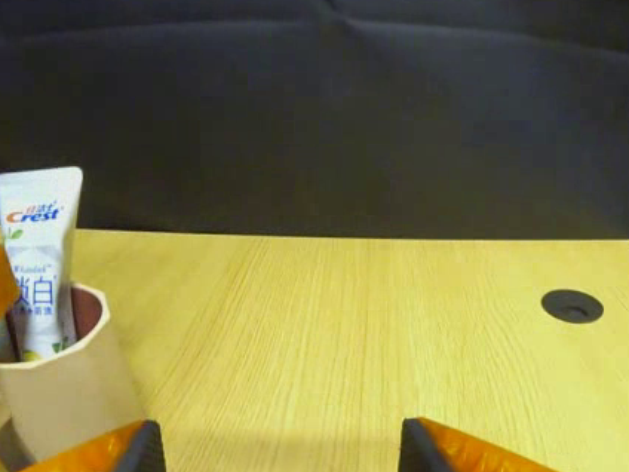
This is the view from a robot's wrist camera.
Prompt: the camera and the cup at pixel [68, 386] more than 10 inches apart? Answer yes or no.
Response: no

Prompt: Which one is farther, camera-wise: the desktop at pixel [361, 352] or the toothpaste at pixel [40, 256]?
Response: the desktop

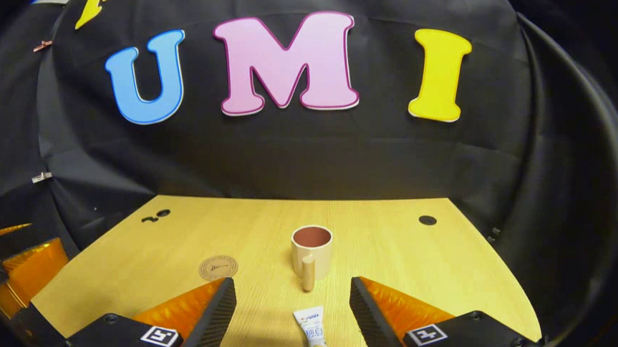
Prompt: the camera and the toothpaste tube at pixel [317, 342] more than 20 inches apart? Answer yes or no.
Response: no

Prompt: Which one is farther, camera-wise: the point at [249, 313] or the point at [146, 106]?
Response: the point at [146, 106]

